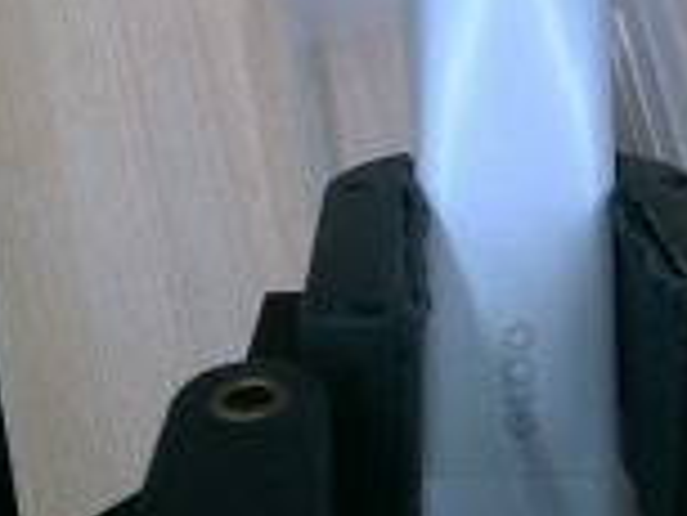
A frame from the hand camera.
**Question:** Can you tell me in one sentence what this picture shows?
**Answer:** A black gripper holds a smooth, pale white object with grey lettering on it, above a light wood-grain surface.

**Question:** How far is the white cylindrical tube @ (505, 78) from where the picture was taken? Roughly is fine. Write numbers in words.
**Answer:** ninety-one millimetres

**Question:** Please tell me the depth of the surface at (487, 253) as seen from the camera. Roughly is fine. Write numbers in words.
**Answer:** ninety-one millimetres

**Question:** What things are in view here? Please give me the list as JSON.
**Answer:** ["black gripper jaws", "pale white object with grey lettering", "light wood-grain surface", "brass-coloured ring", "clear, see-through item in the background"]

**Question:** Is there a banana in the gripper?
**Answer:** No, there is no banana in the gripper.

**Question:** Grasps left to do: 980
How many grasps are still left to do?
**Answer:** 980 grasps

